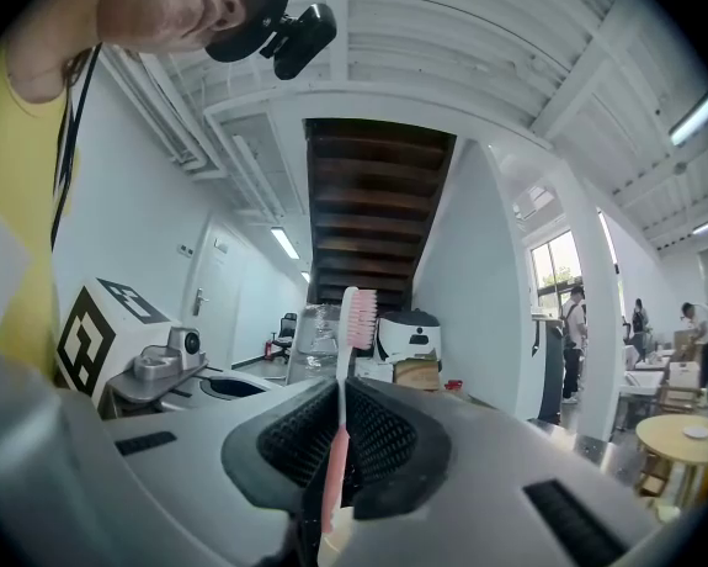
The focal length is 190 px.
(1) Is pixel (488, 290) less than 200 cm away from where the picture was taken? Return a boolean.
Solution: True
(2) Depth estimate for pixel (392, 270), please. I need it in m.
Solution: 2.403
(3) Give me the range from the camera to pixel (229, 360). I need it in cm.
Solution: 248.1
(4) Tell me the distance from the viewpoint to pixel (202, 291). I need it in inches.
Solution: 76.0
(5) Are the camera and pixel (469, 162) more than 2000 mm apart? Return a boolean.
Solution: False
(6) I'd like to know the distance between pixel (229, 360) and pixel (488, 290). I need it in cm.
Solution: 344.0
